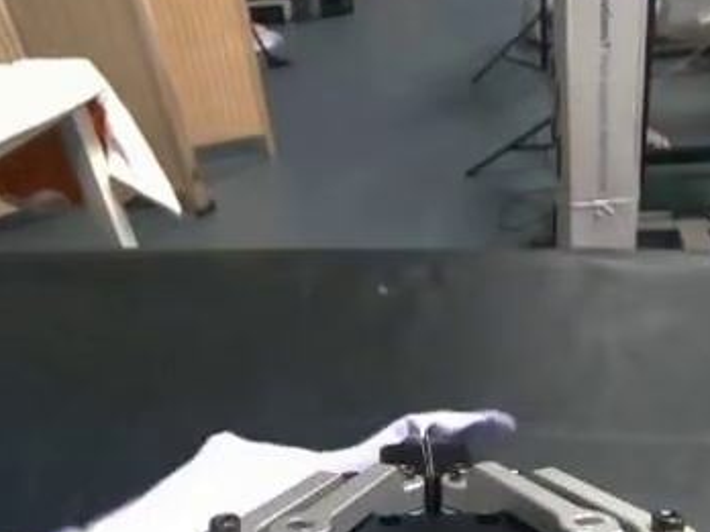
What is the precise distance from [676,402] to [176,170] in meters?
2.171

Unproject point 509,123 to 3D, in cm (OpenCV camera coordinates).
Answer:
(61.0, -56.1, 264.6)

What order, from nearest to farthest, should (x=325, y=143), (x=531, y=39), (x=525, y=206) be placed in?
(x=525, y=206), (x=325, y=143), (x=531, y=39)

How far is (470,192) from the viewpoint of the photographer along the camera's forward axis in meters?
2.210

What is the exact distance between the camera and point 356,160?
2581mm

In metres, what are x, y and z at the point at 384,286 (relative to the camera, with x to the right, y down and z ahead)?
(0.019, 0.013, 0.420)

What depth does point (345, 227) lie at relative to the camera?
7.102ft

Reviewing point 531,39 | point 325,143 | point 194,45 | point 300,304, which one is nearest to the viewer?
point 300,304

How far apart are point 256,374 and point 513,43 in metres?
3.183

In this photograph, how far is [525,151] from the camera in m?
2.399

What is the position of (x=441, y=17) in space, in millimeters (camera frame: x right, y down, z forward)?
(536, -1521, 4152)

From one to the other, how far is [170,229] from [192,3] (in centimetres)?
77.8

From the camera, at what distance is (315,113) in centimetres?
308.6

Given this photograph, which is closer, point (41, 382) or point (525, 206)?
point (41, 382)

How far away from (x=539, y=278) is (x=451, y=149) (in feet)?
7.121

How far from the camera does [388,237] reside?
2056 mm

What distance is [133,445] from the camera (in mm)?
342

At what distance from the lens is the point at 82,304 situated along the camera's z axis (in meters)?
0.461

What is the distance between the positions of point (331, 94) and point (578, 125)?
7.650 feet

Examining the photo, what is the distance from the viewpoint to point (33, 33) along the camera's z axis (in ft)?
7.136

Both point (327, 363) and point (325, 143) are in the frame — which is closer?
point (327, 363)

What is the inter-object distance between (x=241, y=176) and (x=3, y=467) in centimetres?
233.6

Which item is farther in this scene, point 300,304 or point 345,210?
point 345,210
